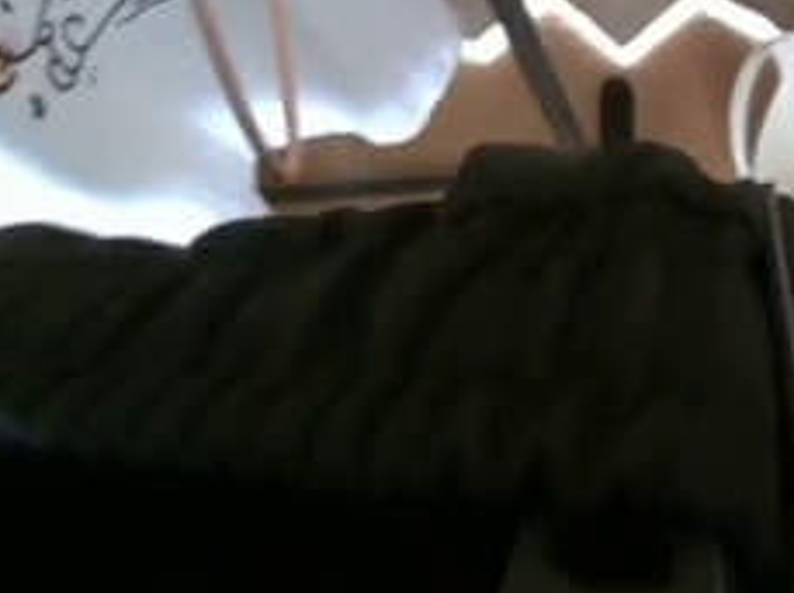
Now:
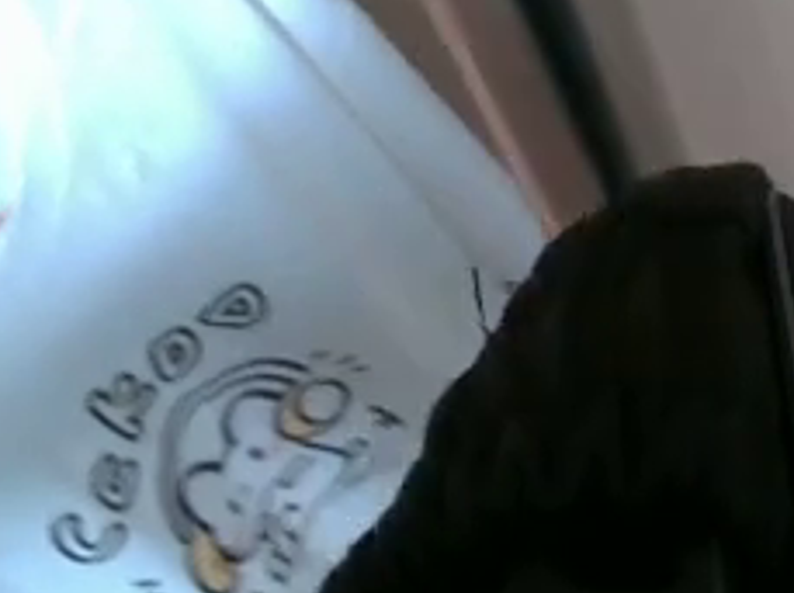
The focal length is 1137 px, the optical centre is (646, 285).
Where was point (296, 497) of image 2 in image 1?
[79, 9]
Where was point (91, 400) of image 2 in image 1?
out of view
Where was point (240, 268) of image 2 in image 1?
out of view
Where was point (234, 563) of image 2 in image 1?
[7, 62]
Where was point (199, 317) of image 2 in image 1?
out of view
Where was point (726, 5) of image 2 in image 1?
out of view
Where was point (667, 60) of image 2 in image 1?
out of view
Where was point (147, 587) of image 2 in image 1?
out of view
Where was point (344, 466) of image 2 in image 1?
out of view
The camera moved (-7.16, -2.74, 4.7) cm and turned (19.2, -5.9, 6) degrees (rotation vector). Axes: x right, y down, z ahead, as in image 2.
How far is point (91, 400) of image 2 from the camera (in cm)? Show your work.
In image 1: out of view, so can't triangulate
Depth ≈ 56.4 cm
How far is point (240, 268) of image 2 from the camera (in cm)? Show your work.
In image 1: out of view, so can't triangulate
Depth ≈ 59.7 cm
